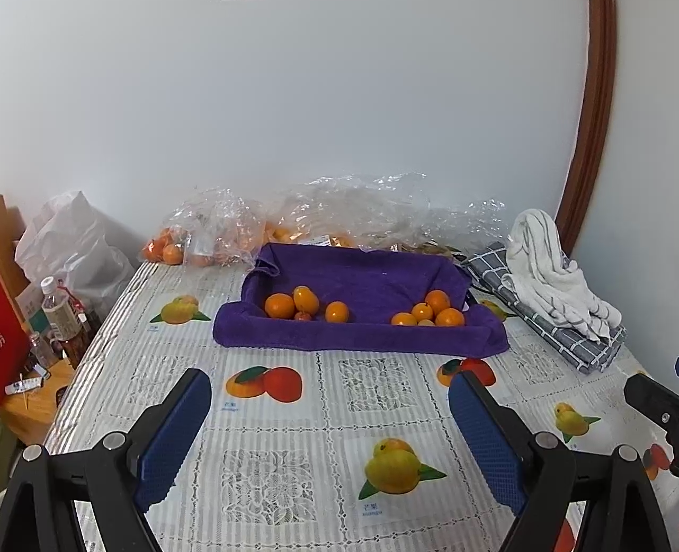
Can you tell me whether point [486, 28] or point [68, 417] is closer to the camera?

point [68, 417]

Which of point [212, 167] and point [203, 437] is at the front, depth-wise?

point [203, 437]

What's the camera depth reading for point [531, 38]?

47.5 centimetres

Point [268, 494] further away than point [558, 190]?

no

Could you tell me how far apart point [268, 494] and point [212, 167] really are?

56.1 centimetres

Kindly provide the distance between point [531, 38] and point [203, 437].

89.6 centimetres

